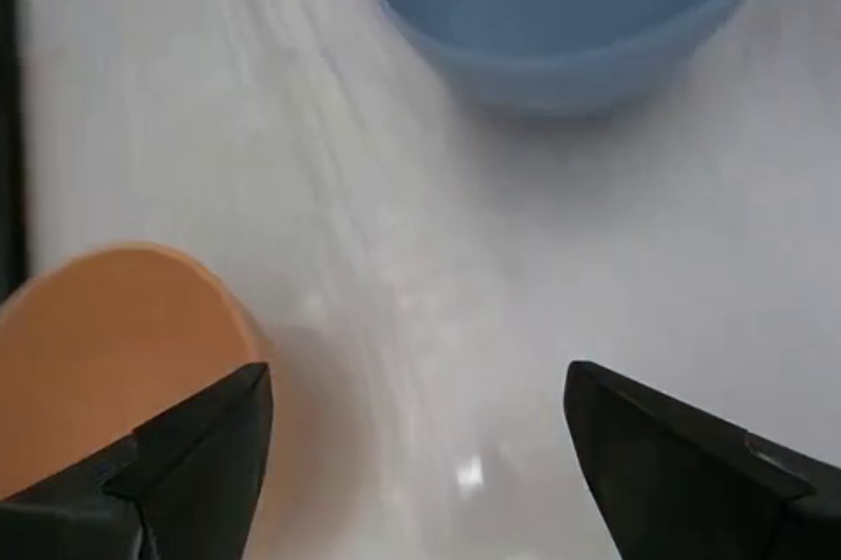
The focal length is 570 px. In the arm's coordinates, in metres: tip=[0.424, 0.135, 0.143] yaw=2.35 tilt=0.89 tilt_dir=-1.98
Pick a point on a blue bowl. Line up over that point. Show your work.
Blue bowl: at (493, 18)
Spot straight below the gripper: (533, 478)
Offset right in the image ~ 0.014 m (measured parallel to the ground, though from here the point appears left of the landing spot)
Offset up in the image ~ 0.207 m
Image right, in the arm's axes = (cos(yaw), sin(yaw)) = (cos(2.35), sin(2.35)) = (-0.703, 0.711)
Image up, in the arm's axes = (-sin(yaw), cos(yaw)) = (-0.711, -0.703)
Move = offset right * image right + offset up * image up = 0.014 * (-0.703, 0.711) + 0.207 * (-0.711, -0.703) = (-0.157, -0.136) m
New position = tip + move = (0.424, 0.135) + (-0.157, -0.136) = (0.267, -0.001) m
Length of the move = sqrt((-0.157)**2 + (-0.136)**2) = 0.208 m
Lined up to begin with (within 0.02 m)? 0.208 >= 0.02, so no
